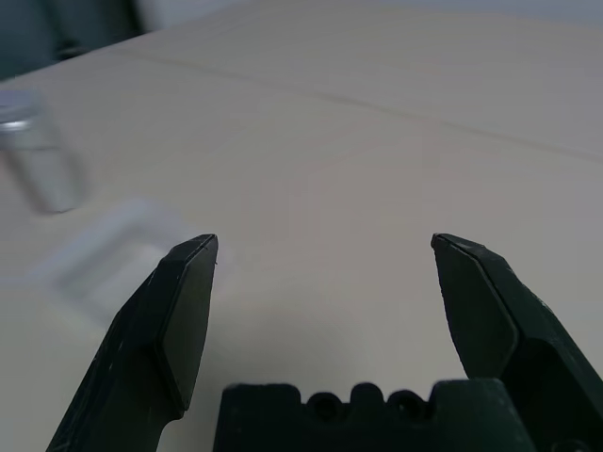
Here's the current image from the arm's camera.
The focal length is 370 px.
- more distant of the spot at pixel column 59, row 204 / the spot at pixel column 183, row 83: the spot at pixel column 183, row 83
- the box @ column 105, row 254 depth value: 34.3 cm
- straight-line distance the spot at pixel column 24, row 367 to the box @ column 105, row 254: 11.0 cm
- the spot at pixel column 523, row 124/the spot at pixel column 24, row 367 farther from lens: the spot at pixel column 523, row 124
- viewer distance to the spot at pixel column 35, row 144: 34.3 cm
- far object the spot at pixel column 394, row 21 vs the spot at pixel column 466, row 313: the spot at pixel column 394, row 21
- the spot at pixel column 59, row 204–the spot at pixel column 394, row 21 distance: 80.7 cm
